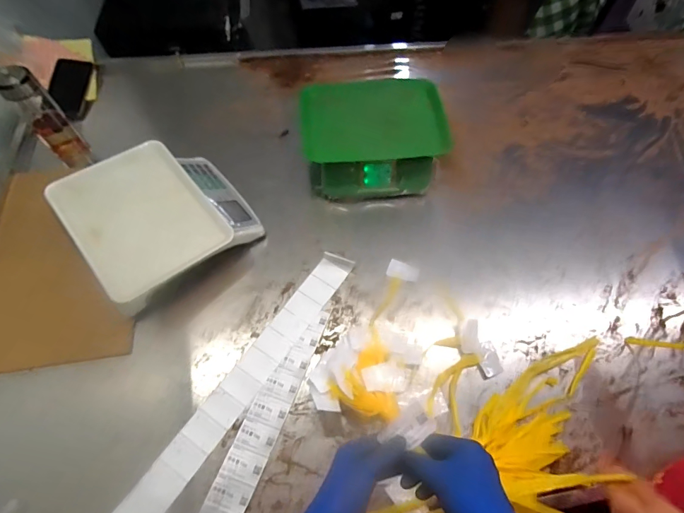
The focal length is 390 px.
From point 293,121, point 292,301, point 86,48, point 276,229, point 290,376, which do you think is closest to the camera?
point 290,376

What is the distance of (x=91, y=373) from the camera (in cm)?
69.8

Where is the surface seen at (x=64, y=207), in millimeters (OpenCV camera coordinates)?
(-480, -86, 732)

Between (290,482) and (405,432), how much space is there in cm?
26.1

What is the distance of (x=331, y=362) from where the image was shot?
24.17 inches

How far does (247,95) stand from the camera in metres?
1.000

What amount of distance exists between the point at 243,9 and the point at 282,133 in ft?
2.903

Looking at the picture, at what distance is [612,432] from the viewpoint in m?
0.604

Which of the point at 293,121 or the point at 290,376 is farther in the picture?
the point at 293,121

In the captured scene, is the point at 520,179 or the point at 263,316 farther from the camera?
the point at 520,179

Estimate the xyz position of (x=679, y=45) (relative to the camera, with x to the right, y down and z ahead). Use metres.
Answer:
(0.947, -0.593, 1.025)

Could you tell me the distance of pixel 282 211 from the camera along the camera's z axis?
32.81 inches

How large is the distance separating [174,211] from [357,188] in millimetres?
346

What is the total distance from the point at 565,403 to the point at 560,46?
973 mm

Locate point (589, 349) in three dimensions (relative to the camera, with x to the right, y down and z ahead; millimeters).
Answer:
(437, 164, 658)

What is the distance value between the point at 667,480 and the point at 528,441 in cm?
17.4

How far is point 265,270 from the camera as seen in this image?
0.778 m

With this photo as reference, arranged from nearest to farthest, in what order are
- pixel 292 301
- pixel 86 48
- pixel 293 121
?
pixel 292 301, pixel 293 121, pixel 86 48

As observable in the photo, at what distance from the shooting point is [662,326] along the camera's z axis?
684mm

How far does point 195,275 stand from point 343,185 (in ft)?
1.103

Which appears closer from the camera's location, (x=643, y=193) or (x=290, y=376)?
(x=290, y=376)

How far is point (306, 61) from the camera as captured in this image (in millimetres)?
1045

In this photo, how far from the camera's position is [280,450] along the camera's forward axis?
619mm
